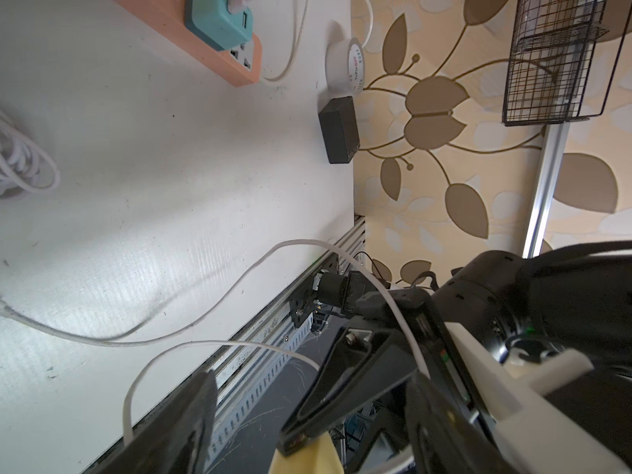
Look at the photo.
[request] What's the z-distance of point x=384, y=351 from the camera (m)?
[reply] around 0.142 m
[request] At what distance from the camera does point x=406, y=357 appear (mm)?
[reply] around 143 mm
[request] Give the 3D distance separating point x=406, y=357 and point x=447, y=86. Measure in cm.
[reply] around 64.3 cm
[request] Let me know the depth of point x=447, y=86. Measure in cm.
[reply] around 60.1 cm
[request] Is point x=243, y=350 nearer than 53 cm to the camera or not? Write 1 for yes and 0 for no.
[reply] 1
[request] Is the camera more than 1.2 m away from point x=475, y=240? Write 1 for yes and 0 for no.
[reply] 0
